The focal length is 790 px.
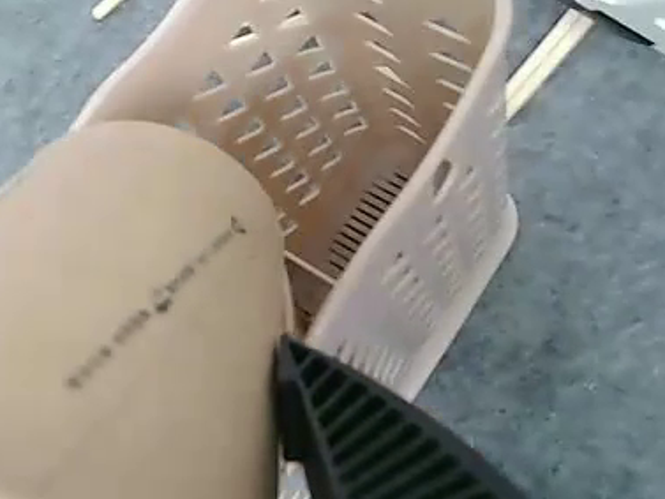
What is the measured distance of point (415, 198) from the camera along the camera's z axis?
0.591 ft

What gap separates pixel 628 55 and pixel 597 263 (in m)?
0.086

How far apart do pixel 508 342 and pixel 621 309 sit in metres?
0.043

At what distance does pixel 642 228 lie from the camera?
303 mm

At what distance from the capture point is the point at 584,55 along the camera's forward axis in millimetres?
321

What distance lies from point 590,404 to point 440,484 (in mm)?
217

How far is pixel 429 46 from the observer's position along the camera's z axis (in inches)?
8.80

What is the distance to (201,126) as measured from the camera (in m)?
0.229

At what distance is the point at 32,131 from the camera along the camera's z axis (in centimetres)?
38.7

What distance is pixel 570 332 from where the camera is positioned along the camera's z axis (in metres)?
0.300

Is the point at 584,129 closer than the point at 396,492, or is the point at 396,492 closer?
the point at 396,492

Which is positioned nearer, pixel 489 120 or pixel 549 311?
pixel 489 120

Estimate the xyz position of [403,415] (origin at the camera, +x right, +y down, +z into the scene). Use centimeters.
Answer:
(0.9, 2.2, 10.7)

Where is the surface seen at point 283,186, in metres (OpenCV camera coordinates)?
(-0.018, -0.023, 0.286)

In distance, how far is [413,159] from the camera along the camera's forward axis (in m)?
0.321

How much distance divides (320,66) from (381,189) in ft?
0.263

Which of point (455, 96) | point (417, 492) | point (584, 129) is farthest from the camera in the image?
point (584, 129)
